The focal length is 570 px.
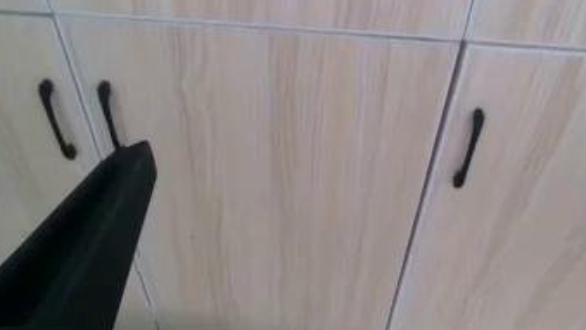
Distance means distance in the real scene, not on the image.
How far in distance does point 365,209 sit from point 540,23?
0.363m

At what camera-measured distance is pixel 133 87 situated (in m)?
0.705

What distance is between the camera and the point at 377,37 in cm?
61.9

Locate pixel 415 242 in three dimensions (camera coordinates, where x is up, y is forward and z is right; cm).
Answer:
(-12.5, 89.2, 19.6)

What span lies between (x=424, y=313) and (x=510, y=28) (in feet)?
2.066

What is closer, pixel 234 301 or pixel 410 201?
pixel 410 201

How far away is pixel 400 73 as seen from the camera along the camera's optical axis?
0.652 meters

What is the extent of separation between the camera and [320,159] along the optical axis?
0.767 meters

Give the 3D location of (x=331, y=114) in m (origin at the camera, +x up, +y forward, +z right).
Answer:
(0.062, 0.708, 0.048)

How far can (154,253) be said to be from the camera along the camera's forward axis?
976 mm

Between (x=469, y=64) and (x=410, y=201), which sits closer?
(x=469, y=64)

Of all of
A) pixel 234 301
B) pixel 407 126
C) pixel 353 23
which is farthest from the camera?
pixel 234 301

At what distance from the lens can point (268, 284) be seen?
101.6cm

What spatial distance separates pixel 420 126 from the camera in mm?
710

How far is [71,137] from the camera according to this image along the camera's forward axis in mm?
783

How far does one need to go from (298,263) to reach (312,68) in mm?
412

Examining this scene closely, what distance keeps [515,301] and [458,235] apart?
256mm

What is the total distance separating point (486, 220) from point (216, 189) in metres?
0.407

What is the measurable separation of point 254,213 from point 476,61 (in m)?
0.403

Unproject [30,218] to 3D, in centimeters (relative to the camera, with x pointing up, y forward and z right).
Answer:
(-8.6, 93.4, -41.8)

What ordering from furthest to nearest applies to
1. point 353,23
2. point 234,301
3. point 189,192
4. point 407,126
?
point 234,301 > point 189,192 > point 407,126 > point 353,23

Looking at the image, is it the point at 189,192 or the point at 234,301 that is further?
the point at 234,301

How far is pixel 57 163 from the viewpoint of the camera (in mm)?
827
